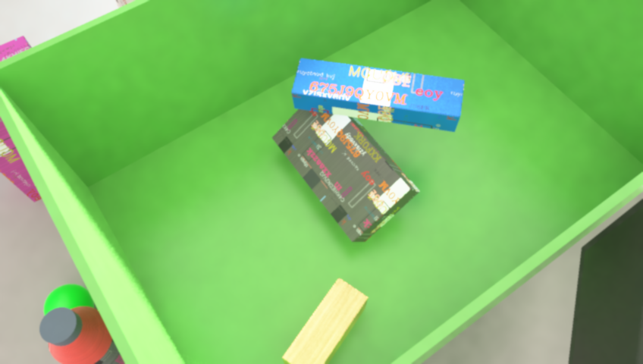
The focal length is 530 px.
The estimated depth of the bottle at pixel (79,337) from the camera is 45.2 cm.
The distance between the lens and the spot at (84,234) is 43.4 cm.
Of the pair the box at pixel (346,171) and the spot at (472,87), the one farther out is the spot at (472,87).
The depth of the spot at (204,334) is 56.8 cm.
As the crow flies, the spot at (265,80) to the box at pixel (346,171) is 18.9 cm.
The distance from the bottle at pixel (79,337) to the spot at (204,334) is 14.4 cm.
